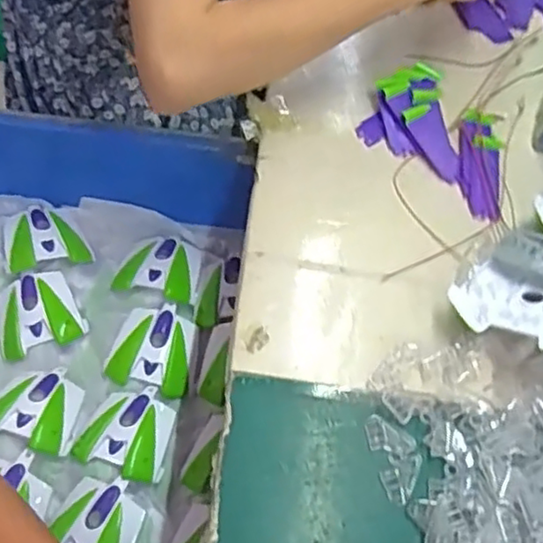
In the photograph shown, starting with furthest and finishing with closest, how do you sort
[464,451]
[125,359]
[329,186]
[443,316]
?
[125,359] > [329,186] > [443,316] > [464,451]

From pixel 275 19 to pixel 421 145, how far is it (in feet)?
0.568

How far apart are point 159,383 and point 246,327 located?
7.74 inches

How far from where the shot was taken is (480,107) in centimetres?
67.3

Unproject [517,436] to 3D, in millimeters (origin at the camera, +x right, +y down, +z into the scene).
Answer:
(174, 119, 474)

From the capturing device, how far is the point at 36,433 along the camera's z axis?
602mm

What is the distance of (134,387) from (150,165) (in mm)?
233

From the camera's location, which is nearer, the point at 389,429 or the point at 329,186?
the point at 389,429

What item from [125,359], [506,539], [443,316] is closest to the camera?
[506,539]

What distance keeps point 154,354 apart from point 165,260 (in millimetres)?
114

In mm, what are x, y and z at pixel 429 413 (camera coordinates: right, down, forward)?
(114, 105, 483)

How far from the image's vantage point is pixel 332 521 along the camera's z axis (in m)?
0.439

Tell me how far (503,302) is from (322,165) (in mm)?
194

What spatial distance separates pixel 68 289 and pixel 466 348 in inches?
16.69

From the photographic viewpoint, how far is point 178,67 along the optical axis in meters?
0.553

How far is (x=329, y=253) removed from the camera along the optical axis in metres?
0.560

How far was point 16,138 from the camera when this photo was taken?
70.3 centimetres

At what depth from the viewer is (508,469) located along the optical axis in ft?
1.468

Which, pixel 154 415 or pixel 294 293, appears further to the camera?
pixel 154 415

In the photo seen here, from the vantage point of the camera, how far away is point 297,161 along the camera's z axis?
612 mm

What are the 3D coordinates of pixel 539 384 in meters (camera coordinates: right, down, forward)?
(0.195, 0.086, 0.500)

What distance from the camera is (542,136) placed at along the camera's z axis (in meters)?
0.644

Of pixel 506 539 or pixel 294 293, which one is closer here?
pixel 506 539
